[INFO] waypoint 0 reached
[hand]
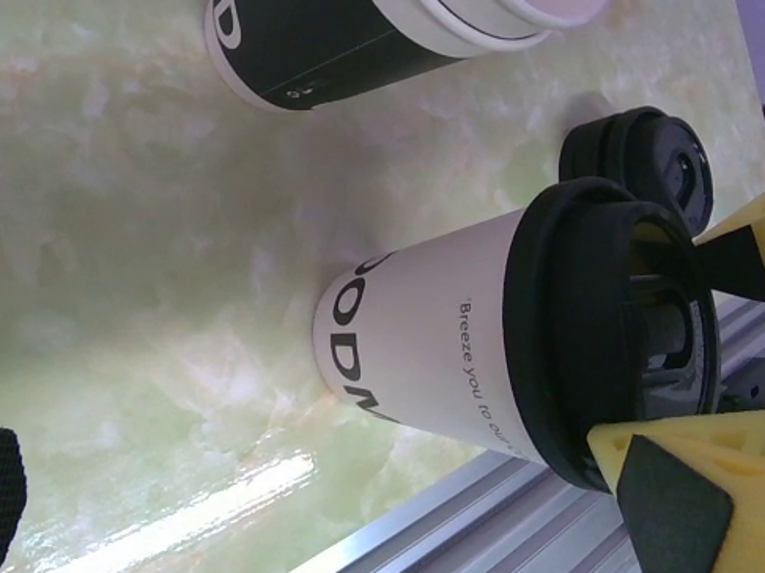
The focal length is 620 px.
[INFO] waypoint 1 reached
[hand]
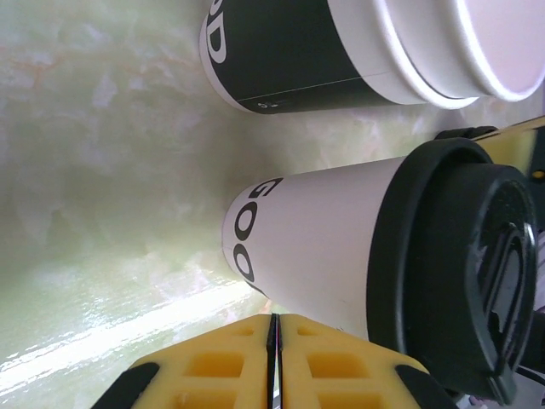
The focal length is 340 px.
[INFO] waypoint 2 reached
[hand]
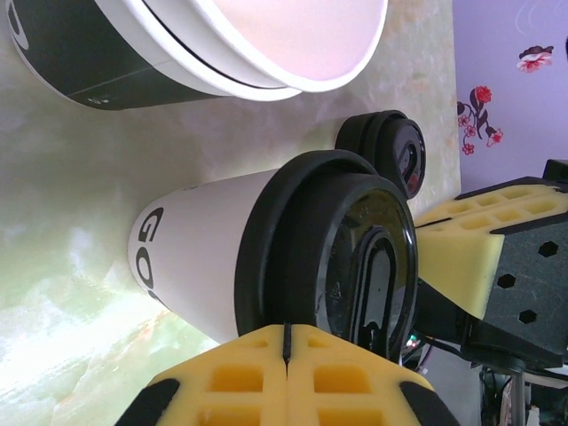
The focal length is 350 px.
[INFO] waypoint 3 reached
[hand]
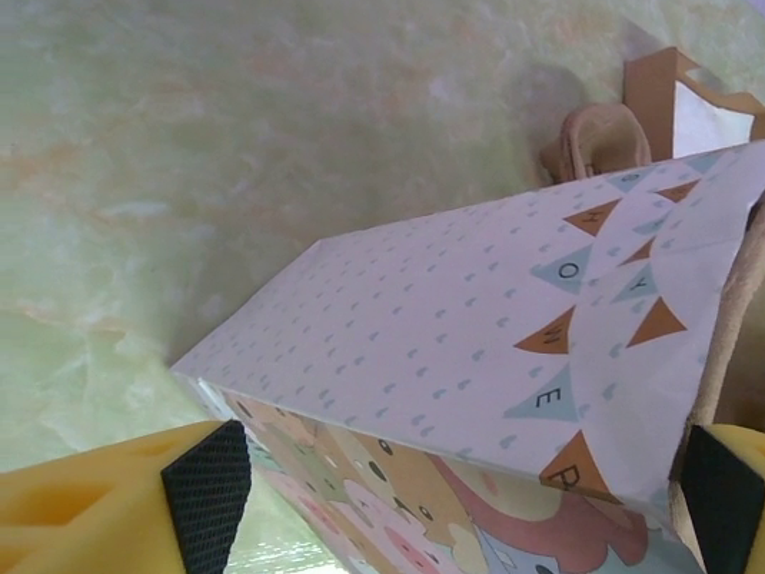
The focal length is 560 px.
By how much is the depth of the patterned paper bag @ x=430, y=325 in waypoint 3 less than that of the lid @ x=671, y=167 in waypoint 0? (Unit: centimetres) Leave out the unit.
16.8
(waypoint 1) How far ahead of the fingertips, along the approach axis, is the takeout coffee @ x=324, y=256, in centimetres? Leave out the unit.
1.5
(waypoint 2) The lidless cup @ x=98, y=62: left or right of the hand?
left
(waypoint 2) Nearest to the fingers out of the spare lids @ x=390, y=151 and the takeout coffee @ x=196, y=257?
takeout coffee
